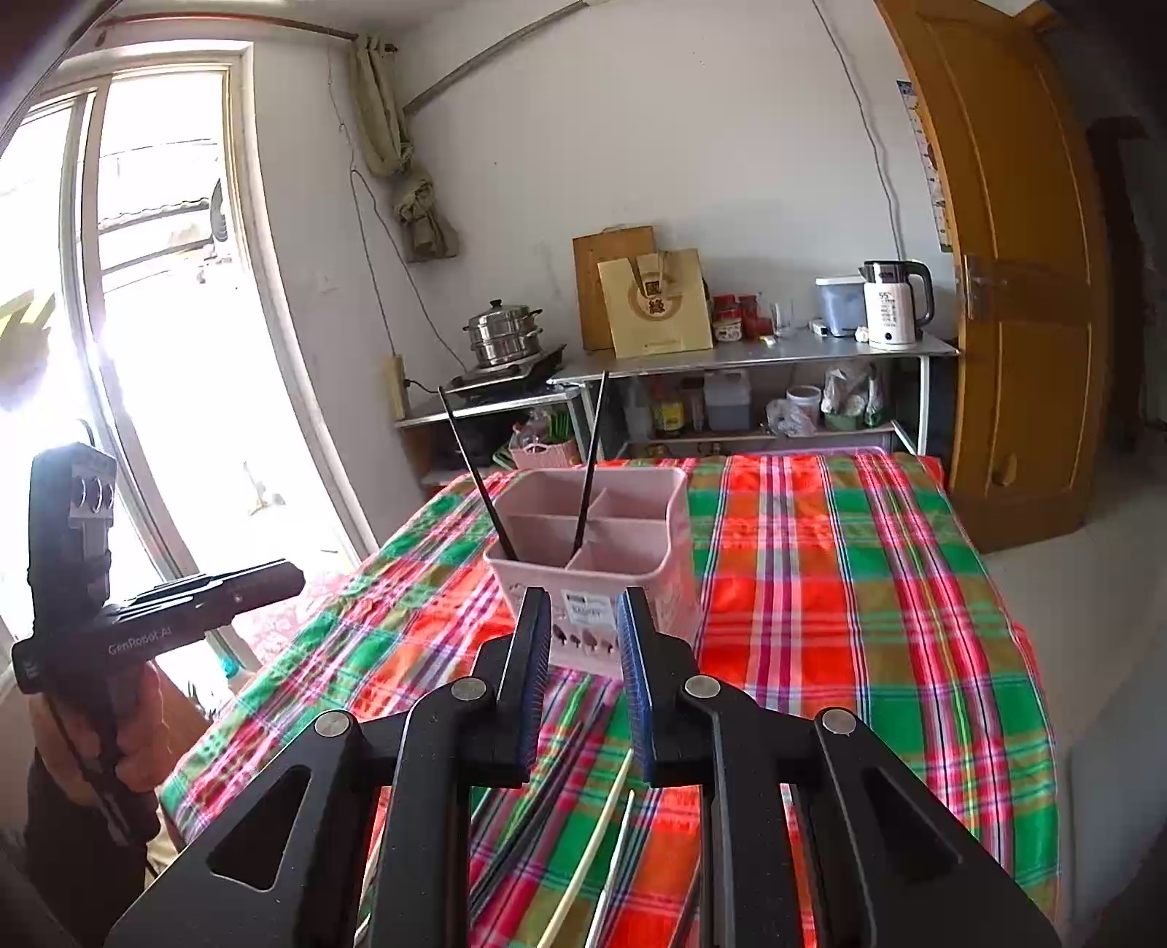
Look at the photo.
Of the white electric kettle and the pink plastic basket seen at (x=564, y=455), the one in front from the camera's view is the white electric kettle.
